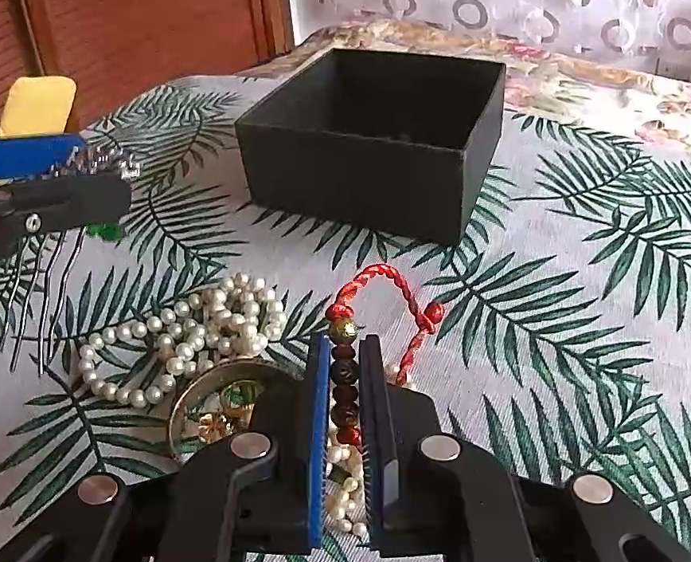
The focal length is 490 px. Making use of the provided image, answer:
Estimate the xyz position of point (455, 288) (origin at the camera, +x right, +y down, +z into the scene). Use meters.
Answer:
(0.052, 0.004, 0.227)

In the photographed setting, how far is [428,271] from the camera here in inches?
9.36

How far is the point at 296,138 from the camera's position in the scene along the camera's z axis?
0.793 ft

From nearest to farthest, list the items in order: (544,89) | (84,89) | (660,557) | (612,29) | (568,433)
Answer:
(660,557) < (568,433) < (84,89) < (544,89) < (612,29)

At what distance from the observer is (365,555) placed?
0.144 m

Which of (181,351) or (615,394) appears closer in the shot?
(615,394)

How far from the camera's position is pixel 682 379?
6.78 inches

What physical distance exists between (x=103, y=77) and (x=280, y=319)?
955 mm

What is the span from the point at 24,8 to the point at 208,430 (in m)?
0.918

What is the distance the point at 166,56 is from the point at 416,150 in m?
1.067

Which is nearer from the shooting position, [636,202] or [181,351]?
[181,351]

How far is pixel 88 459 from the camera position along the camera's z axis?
0.174 meters

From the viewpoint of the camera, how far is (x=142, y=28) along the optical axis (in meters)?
0.949

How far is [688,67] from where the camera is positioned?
4.960 feet

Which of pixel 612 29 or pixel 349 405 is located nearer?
pixel 349 405

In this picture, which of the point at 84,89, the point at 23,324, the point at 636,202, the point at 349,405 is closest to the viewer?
the point at 349,405

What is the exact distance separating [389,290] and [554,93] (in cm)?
104.8

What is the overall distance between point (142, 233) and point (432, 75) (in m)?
0.216

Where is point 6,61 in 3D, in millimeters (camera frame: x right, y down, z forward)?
(-654, -399, 704)

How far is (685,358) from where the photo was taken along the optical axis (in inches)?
7.05

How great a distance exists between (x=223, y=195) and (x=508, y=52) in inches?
48.19

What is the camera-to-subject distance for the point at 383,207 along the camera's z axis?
24.9cm

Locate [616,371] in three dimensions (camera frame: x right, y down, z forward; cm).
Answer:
(11.4, 4.0, 18.2)
